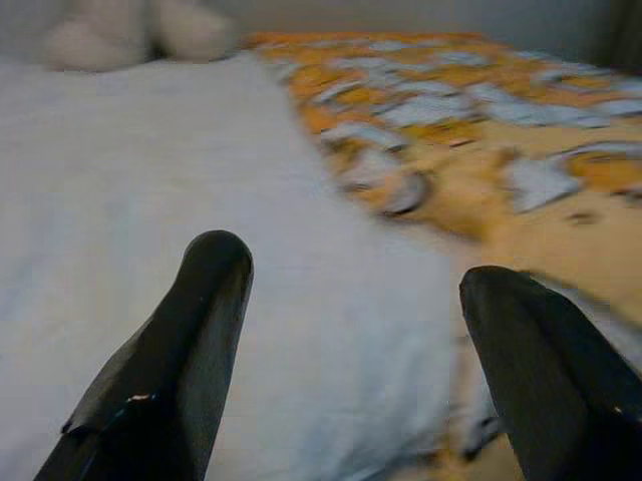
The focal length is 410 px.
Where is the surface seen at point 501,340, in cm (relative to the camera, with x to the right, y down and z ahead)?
(3.7, 2.1, 8.5)

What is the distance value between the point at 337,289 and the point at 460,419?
0.143 m

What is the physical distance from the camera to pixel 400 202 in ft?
1.436

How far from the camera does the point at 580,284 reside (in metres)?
0.338

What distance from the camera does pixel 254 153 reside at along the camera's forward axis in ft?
2.009

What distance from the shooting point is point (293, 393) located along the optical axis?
301mm

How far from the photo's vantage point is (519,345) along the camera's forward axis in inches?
3.05

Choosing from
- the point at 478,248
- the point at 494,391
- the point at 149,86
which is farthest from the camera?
the point at 149,86

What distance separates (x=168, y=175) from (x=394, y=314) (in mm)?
373

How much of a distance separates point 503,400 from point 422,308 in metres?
0.276

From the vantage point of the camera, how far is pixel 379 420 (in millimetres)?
301

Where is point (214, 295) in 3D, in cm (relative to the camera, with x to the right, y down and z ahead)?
(-2.1, 1.0, 7.8)

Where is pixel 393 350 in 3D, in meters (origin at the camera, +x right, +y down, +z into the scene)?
(0.056, 0.087, 0.328)

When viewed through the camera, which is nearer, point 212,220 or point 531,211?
point 531,211

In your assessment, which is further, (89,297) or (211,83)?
(211,83)

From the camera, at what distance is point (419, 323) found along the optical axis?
345 millimetres

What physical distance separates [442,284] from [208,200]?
0.964 feet

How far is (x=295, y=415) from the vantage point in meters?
0.293

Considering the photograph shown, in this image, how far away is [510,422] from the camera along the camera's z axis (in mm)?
81

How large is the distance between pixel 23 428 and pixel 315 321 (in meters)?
0.214

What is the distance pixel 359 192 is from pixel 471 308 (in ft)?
1.277

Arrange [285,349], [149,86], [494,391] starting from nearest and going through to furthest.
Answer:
[494,391]
[285,349]
[149,86]

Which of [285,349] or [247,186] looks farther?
[247,186]
